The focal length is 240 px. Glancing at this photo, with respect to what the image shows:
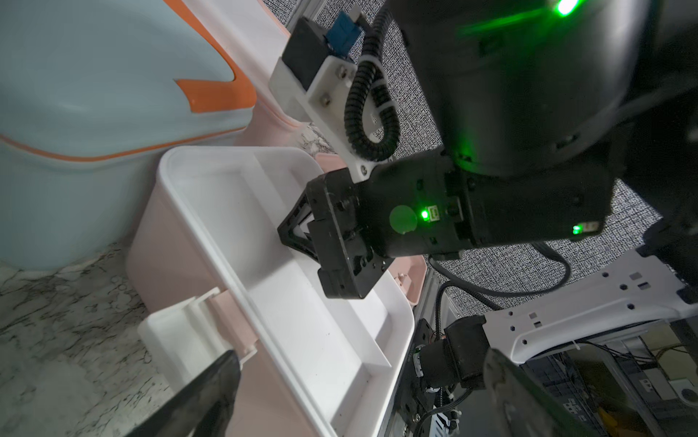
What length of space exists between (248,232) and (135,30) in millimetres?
131

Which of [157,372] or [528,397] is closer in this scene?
[528,397]

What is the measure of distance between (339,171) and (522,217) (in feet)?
0.276

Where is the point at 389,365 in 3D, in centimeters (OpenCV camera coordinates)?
(3.0, 12.3, 22.5)

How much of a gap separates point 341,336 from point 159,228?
161 millimetres

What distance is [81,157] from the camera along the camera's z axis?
0.117 meters

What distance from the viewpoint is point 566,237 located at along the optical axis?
0.098 metres

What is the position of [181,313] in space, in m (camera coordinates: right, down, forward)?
(-0.083, 0.040, 0.116)

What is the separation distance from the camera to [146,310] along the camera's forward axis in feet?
0.670

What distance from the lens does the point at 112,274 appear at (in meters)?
0.200

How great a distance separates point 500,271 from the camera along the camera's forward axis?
0.635 m

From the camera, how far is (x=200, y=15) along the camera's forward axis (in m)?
0.220

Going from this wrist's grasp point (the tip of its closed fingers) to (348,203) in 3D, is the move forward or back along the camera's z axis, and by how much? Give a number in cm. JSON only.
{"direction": "forward", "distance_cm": 3.3}

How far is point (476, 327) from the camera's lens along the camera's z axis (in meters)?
0.355

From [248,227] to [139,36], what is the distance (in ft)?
0.409

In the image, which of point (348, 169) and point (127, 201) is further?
point (127, 201)

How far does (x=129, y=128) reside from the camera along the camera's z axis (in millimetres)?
126

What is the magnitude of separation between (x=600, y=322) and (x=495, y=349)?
28.2 centimetres

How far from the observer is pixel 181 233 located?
0.146 metres

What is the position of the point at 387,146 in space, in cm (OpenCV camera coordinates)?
(1.5, -3.5, 11.9)

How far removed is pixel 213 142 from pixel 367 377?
23.3cm

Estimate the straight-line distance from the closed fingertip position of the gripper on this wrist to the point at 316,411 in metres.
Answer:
0.072

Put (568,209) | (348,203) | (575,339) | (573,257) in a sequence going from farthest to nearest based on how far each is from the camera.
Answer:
(573,257) > (575,339) > (348,203) > (568,209)

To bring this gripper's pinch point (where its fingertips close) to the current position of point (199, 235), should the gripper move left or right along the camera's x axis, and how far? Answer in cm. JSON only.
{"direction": "left", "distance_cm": 9.0}

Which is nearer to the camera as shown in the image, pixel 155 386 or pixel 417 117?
pixel 155 386

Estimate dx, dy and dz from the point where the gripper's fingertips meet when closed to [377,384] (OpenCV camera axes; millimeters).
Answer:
(18, 85, 123)

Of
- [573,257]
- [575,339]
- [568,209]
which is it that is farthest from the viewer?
[573,257]
